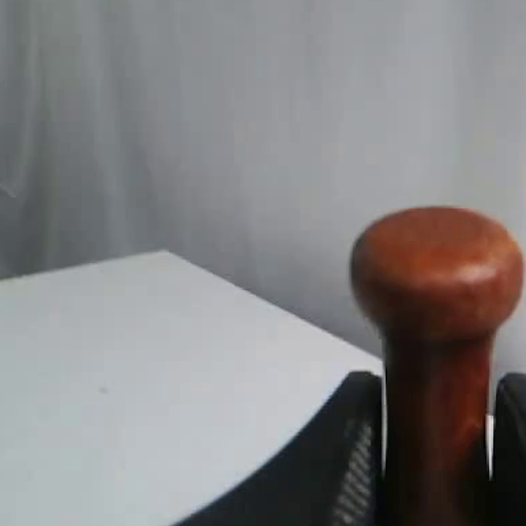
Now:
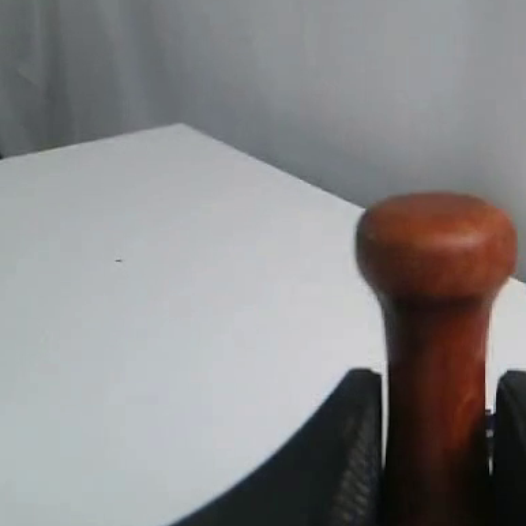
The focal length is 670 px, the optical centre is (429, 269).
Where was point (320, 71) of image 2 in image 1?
[303, 216]
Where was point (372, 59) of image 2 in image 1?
[352, 209]
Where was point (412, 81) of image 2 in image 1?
hidden
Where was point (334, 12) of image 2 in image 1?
[319, 167]
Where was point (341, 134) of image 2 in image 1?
[320, 271]
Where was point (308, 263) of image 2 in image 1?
[291, 404]
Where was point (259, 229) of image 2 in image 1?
[244, 368]
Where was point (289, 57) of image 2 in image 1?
[274, 202]
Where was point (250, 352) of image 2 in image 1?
hidden
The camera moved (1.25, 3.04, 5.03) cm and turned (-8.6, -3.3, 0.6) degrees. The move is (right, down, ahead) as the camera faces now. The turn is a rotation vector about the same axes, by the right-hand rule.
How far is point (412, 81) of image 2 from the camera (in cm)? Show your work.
Match in image 1: hidden, so can't triangulate
Depth ≈ 59.4 cm
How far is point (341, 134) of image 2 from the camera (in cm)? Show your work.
Match in image 1: (320, 271)
Lens distortion: small
Corrected for the turn = (320, 271) rotated by (8.6, 3.3, -0.6) degrees = (358, 171)
Parallax in y = 171 - 134 = 37 px
Pixels from centre = 171 - 269 = -98 px
Depth = (focal length * move down - pixels from centre * move ahead) / parallax = (670 * 3.04 - (-98) * 5.03) / 37 = (2036.8 - (-492.94)) / 37 = 2529.74 / 37 = 68.4 cm
